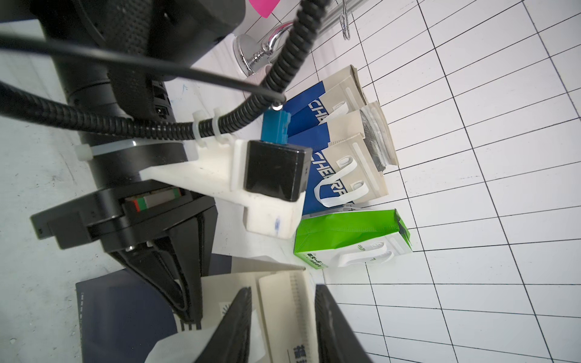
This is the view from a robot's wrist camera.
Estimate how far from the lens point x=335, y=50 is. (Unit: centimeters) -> 71.7 cm
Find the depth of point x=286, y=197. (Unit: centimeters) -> 10.5 cm
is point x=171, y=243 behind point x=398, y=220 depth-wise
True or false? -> false
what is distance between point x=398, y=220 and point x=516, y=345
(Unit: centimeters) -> 36.8 cm
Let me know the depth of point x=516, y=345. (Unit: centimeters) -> 44.5 cm
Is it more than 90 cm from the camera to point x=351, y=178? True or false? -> false
